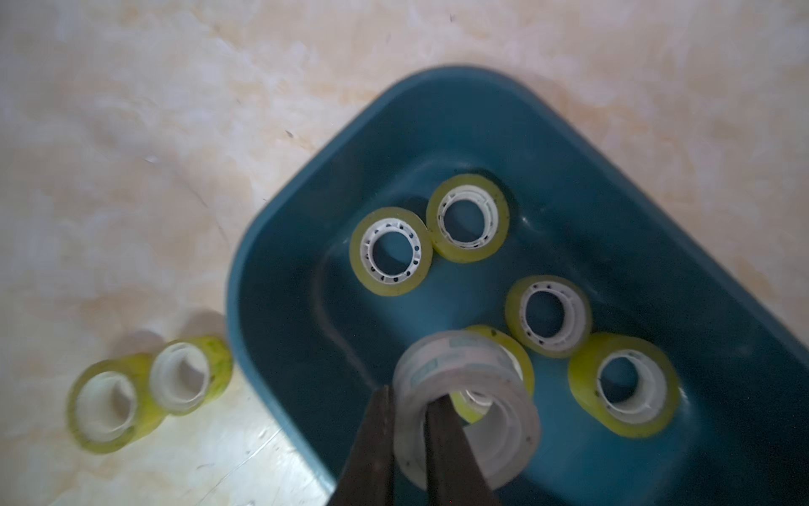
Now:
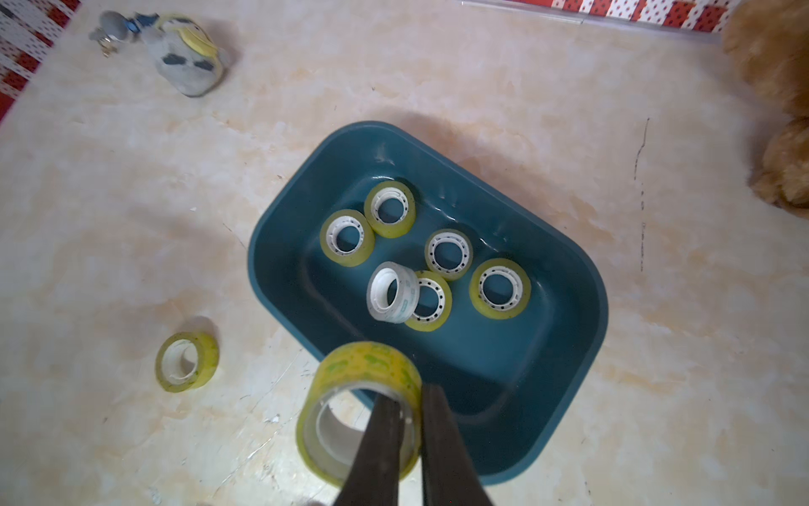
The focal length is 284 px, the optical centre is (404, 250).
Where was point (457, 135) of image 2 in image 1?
[575, 123]
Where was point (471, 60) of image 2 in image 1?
[612, 1]
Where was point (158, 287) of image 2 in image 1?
[88, 273]
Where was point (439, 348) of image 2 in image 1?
hidden
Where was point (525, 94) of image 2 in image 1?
[689, 76]
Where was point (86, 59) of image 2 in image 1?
out of view
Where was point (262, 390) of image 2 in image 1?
[231, 462]
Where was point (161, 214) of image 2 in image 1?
[102, 157]
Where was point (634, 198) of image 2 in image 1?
out of view
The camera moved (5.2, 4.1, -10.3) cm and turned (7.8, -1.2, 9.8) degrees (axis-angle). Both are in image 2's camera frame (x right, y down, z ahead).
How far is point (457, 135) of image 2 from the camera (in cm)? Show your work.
Same point in image 1: (575, 123)
Lens distortion: small, but non-square pixels can throw off triangulation
Depth ≈ 30.8 cm
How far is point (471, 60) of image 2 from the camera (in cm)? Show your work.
Same point in image 1: (612, 1)
Lens distortion: small, but non-square pixels can throw off triangulation
Depth ≈ 33.3 cm
